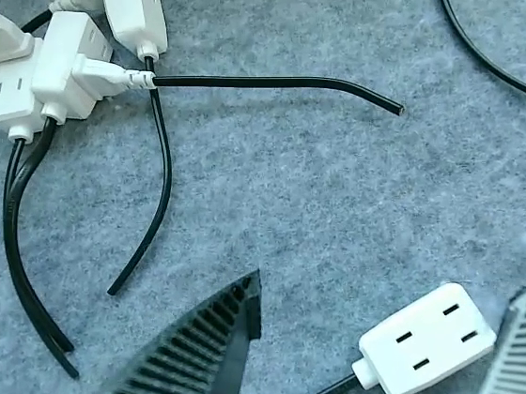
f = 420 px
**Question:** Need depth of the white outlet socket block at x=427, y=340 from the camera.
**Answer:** The depth is 16.9 centimetres.

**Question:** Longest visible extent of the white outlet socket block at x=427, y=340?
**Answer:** Estimated 5.6 centimetres.

